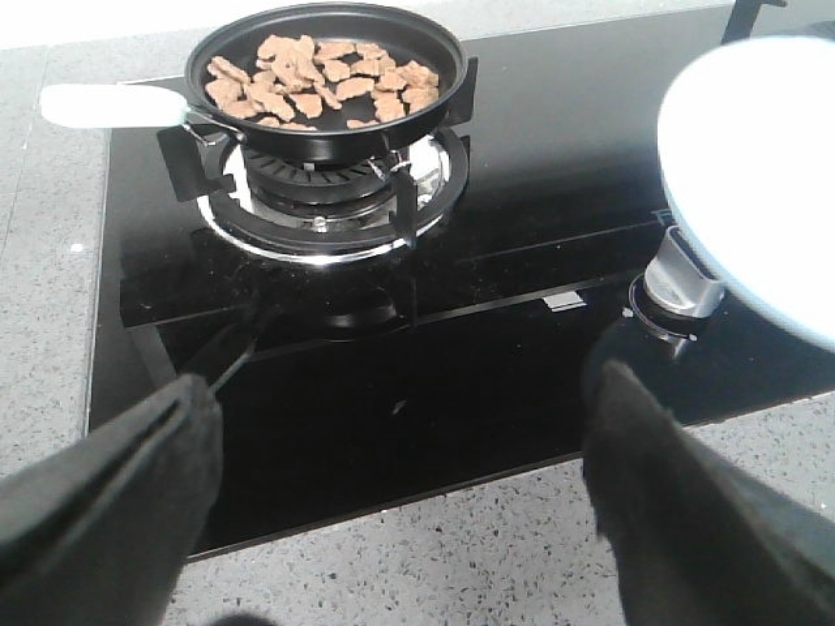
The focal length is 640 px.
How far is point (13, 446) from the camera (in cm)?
30.6
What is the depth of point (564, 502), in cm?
28.5
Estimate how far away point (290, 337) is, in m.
0.348
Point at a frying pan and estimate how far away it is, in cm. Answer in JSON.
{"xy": [410, 35], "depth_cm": 42.6}
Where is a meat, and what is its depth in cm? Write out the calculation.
Pixel: (352, 88)
Edges: (335, 93), (372, 81)
Span in pixels = √((372 − 335)² + (93 − 81)²) = 39 px
Real span ≈ 2.5 cm
Distance = focal length × real span ÷ span in pixels = 640 × 2.5 ÷ 39 = 41.0 cm
